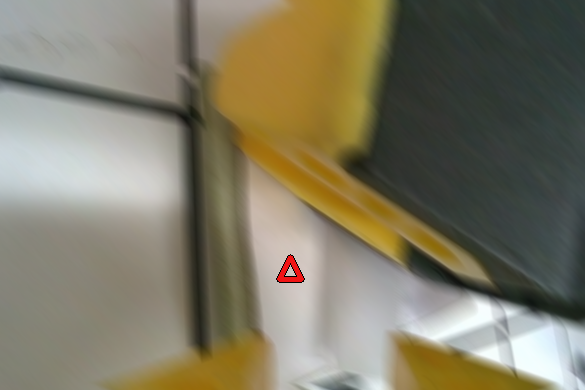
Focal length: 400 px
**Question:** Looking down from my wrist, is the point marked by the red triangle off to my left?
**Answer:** Yes.

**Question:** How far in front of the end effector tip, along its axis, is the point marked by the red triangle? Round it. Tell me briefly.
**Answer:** Around 2 inches to go.

